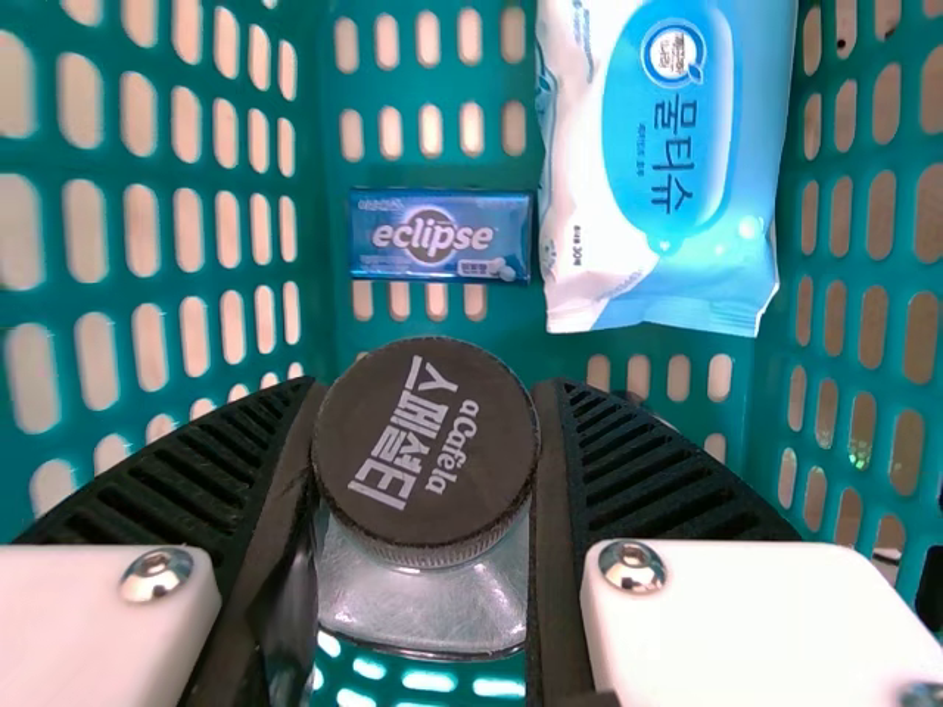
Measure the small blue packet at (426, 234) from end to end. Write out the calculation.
True size ≈ 7.5 cm
Opposite edges: (350, 233), (531, 237)
Size in pixels = √((531 - 350)² + (237 - 233)²) = 181 px
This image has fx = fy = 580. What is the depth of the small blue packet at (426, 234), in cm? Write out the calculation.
Distance = focal length × true size / size in pixels = 580 × 7.5 / 181 = 24.0 cm
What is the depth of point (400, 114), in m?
0.250
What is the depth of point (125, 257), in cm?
15.6
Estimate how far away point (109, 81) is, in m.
0.148
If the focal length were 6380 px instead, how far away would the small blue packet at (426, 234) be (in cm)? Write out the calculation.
Distance = focal length × true size / size in pixels = 6380 × 7.5 / 181 = 264.4 cm
